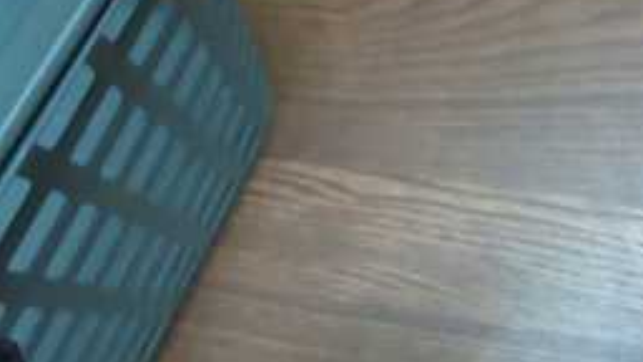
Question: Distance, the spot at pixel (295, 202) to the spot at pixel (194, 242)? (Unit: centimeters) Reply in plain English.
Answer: From the spot at pixel (295, 202) to the spot at pixel (194, 242) it is 7.8 cm.

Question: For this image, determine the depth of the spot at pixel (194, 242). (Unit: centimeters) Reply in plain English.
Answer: In this image, the depth of the spot at pixel (194, 242) is roughly 41.3 cm.

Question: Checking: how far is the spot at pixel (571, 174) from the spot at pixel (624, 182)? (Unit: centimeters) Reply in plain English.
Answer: The segment joining the spot at pixel (571, 174) and the spot at pixel (624, 182) has a length of 2.9 cm.

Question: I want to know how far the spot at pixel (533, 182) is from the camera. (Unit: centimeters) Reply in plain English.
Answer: In this image, the depth of the spot at pixel (533, 182) is roughly 44.7 cm.

